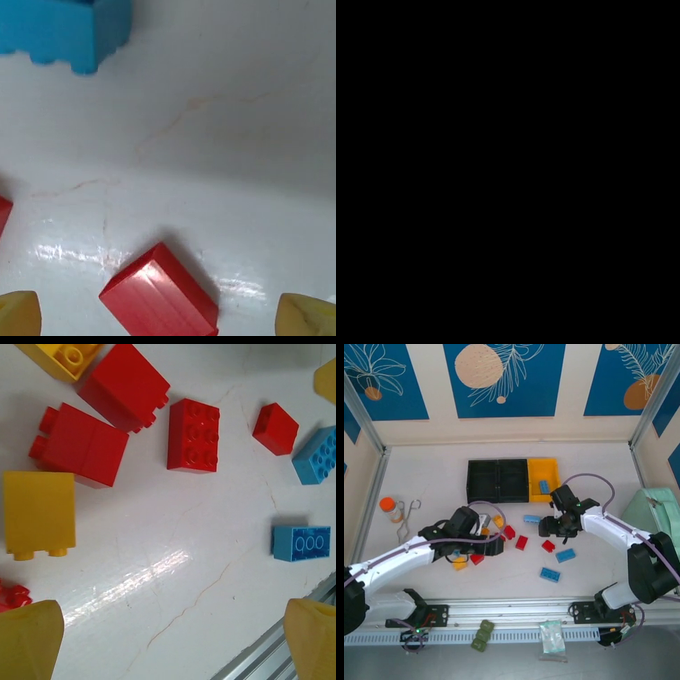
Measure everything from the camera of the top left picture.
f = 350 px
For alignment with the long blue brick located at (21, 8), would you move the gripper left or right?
left
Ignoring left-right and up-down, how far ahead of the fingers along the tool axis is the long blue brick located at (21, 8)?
about 4.8 centimeters
